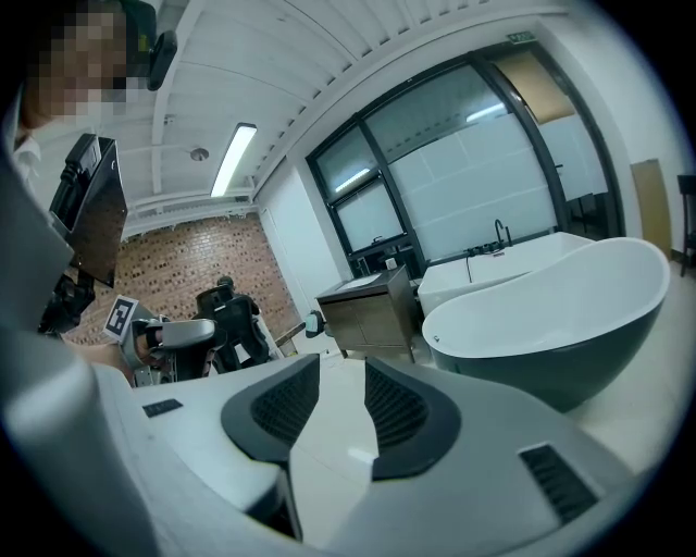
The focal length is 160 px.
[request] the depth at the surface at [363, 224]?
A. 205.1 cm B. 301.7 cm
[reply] A.
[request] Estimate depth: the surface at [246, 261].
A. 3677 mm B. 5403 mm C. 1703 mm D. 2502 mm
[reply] D.
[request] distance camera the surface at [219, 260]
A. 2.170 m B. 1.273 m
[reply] A.
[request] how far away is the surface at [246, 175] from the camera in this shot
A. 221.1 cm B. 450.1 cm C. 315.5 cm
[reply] A.
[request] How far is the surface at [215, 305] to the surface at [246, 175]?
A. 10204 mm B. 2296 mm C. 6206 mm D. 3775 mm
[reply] B.
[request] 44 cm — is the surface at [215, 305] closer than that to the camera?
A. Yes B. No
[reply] B.
